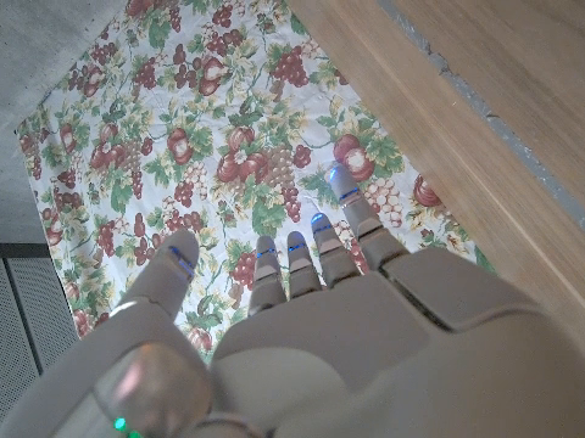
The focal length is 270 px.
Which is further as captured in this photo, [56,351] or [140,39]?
[56,351]

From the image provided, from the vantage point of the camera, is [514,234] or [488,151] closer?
[488,151]

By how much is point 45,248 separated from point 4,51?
1.004m

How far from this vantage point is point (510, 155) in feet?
0.824

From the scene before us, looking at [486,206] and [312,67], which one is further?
[312,67]

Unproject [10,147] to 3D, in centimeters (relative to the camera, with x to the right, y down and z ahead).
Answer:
(-100.3, -23.2, 98.6)

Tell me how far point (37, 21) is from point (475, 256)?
3.940ft

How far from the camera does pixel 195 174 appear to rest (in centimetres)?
64.3

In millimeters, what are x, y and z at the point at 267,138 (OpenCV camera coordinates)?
(-54, -162, 599)

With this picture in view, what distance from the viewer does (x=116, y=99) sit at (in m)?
0.769

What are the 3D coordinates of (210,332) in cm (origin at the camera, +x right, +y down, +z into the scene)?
(-17.1, 21.9, 56.6)

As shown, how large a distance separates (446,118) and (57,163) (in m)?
0.993

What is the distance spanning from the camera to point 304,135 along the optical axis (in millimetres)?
575

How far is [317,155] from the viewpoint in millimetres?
560

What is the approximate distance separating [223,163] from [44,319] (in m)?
1.272

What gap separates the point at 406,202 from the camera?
0.502 m

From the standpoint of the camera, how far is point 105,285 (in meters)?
0.684

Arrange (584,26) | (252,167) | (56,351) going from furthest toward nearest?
1. (56,351)
2. (252,167)
3. (584,26)

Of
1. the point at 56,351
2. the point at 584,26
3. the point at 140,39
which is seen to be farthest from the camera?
the point at 56,351

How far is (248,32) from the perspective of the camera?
656 millimetres

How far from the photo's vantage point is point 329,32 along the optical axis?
47.9cm

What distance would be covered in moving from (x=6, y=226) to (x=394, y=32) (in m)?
1.695

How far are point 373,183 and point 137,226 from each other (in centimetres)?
56.4
